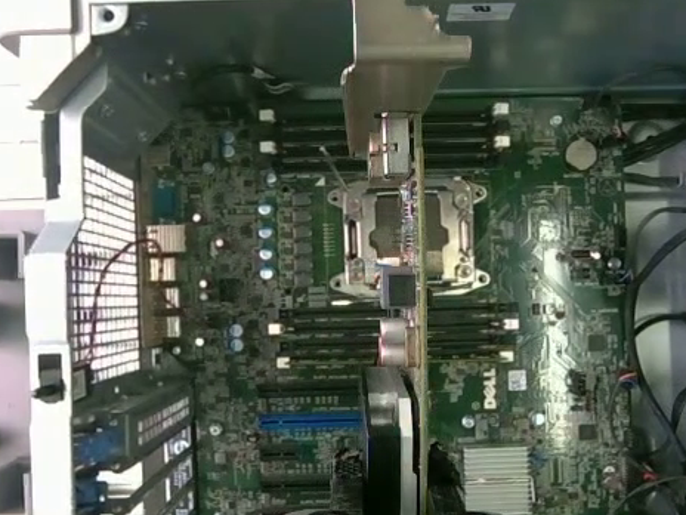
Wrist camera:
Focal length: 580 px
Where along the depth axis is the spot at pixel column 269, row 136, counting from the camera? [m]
~0.383 m.

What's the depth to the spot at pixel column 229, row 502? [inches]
~14.7 in.

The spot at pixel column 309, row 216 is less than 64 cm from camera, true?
Yes.

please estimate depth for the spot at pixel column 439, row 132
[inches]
~15.1 in.

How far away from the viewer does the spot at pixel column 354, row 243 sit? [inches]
~14.9 in.

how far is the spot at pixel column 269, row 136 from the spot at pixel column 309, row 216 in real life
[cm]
~5.7 cm.

